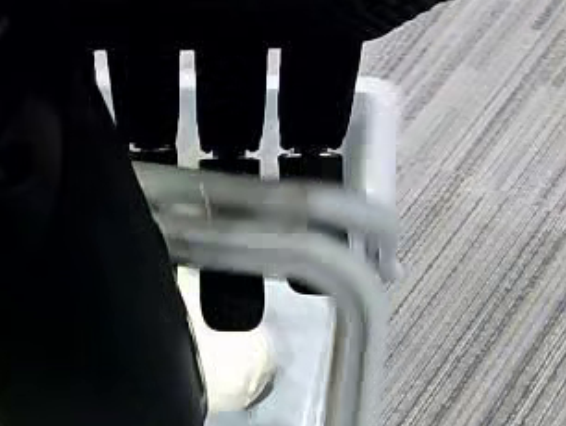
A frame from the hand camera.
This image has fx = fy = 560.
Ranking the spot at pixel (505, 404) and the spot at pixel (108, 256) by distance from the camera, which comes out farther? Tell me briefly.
The spot at pixel (505, 404) is further away.
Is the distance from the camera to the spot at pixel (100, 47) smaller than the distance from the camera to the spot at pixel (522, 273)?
yes
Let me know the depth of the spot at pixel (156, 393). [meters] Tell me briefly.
Somewhere near 0.074 meters.
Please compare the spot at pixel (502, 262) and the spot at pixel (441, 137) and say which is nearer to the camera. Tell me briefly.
The spot at pixel (502, 262), it seems.
